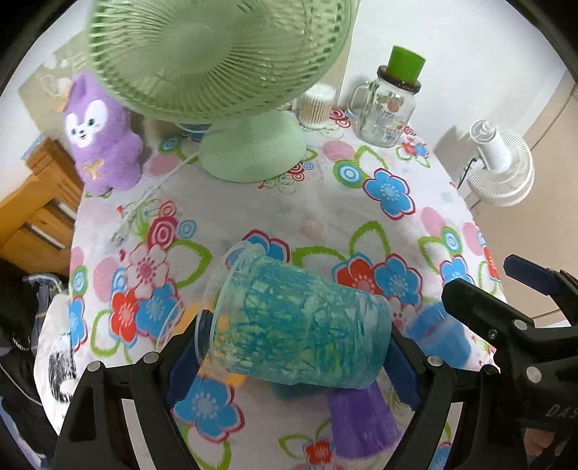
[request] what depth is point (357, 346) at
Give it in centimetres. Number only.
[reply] 8.8
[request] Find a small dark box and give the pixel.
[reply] Small dark box not visible
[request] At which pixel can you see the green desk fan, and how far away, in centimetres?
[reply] (231, 72), 11.5 cm
